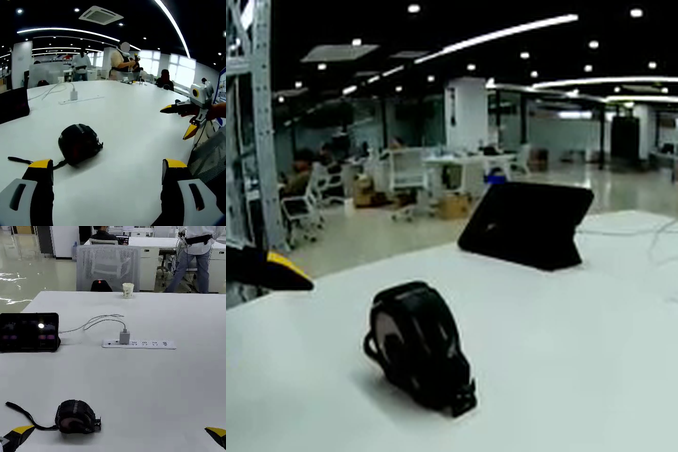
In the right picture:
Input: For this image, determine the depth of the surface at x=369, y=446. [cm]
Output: 27.0 cm.
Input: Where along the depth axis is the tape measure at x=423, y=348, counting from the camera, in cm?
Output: 30.5 cm.
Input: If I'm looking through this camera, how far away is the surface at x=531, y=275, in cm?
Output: 60.9 cm.
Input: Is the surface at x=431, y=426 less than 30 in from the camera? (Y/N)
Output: Y.
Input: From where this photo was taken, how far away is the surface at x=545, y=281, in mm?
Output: 582 mm.
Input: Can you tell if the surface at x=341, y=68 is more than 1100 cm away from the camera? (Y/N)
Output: N.
